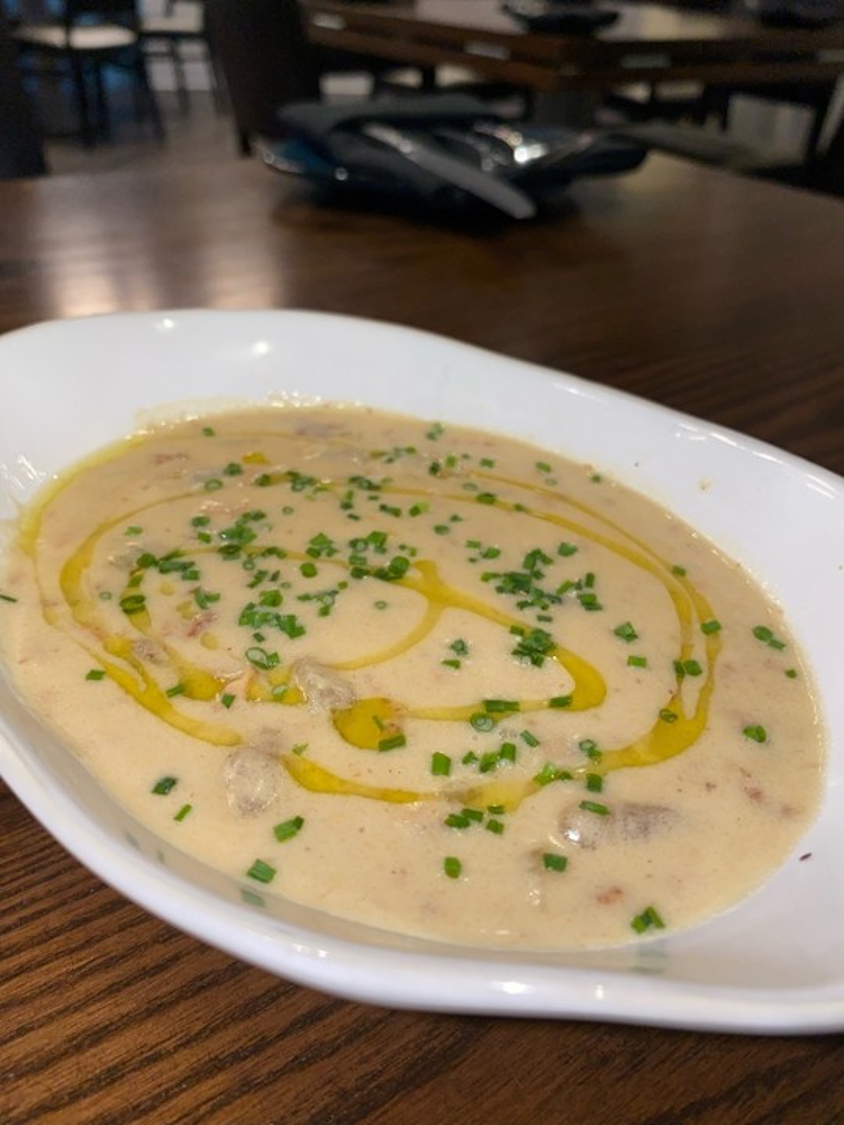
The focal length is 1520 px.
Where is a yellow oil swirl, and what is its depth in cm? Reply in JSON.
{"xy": [391, 713], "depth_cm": 29.5}
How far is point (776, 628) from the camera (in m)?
0.312
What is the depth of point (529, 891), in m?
0.276
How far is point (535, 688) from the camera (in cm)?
30.0
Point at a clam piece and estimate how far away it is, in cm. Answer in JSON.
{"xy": [615, 824], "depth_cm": 28.2}
